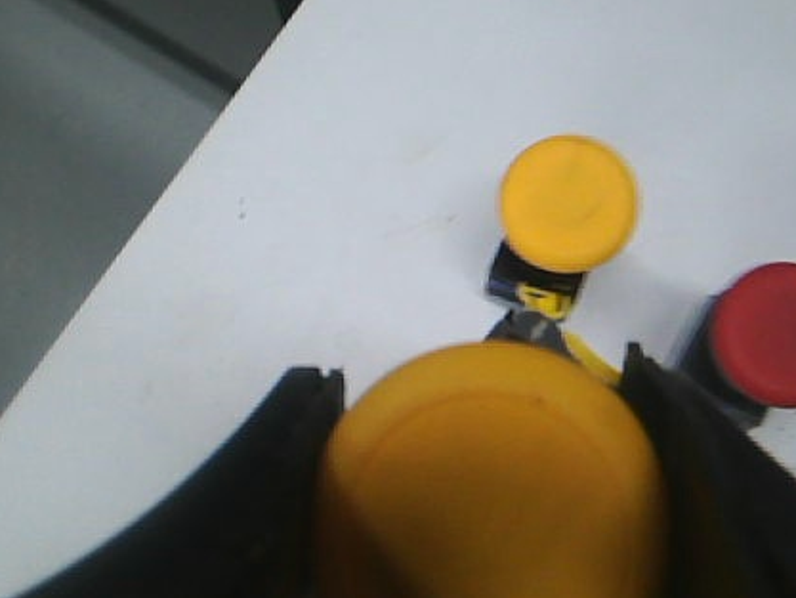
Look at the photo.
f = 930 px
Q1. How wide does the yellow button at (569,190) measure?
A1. The yellow button at (569,190): about 3.5 cm.

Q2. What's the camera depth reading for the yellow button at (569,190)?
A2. It's roughly 24.3 cm from the lens.

